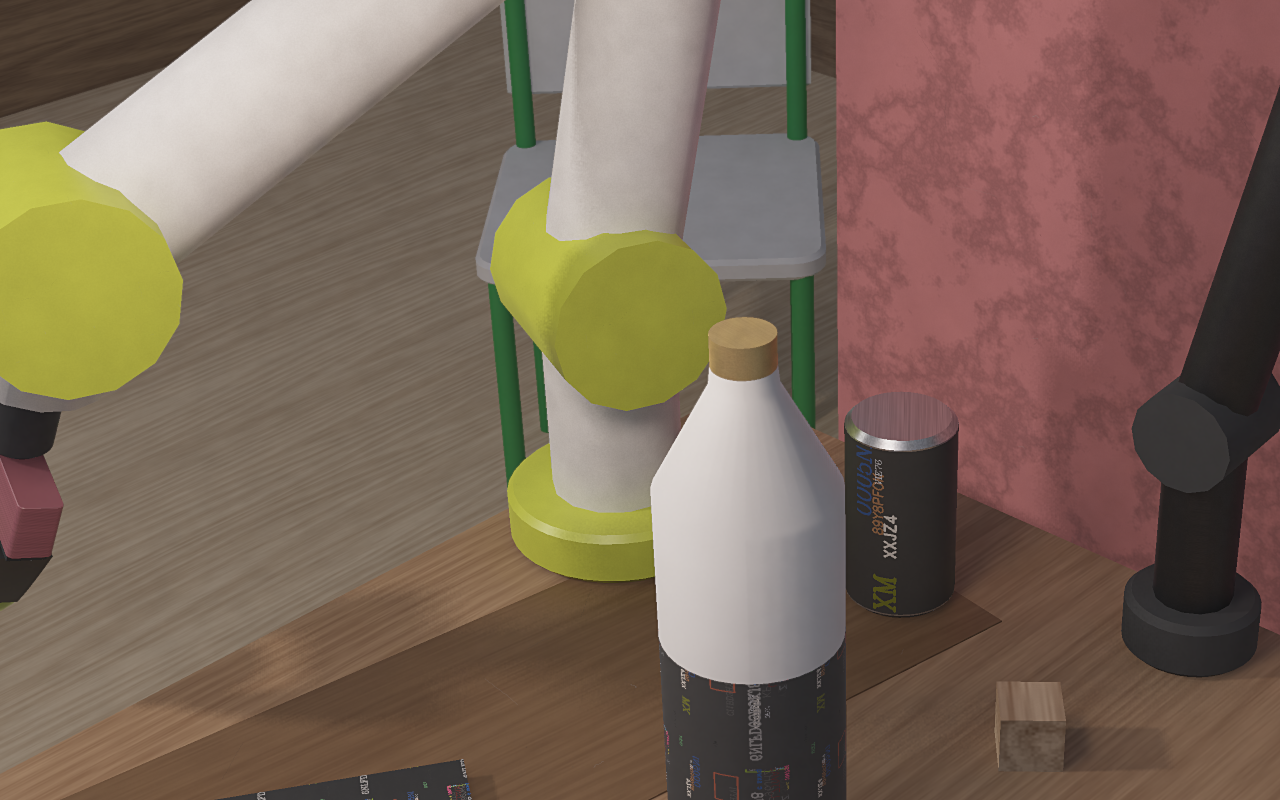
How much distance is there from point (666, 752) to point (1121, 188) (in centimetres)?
54.2

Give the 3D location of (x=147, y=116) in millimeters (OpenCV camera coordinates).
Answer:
(-251, -144, 1073)

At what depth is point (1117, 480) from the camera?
1.45 m

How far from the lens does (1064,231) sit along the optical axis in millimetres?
1398

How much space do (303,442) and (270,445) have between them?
0.05 m

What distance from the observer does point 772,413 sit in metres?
0.92

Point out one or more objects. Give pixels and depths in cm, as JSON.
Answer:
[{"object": "can", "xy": [900, 503], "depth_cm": 121.1}, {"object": "bottle", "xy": [750, 588], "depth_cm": 92.6}]

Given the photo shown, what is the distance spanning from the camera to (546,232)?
125.1 centimetres

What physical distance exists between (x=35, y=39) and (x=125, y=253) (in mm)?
3628

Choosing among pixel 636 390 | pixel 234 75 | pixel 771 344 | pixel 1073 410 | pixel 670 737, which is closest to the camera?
pixel 771 344

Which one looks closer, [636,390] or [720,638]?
[720,638]

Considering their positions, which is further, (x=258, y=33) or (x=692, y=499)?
(x=258, y=33)

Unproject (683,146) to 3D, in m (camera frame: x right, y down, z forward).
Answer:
(0.025, -0.146, 1.214)

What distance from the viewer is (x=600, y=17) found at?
1.18 m

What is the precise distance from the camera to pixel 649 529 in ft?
4.23

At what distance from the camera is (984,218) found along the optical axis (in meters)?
1.45

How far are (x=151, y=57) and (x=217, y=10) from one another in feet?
0.63

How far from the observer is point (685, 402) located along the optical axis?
323.0 cm
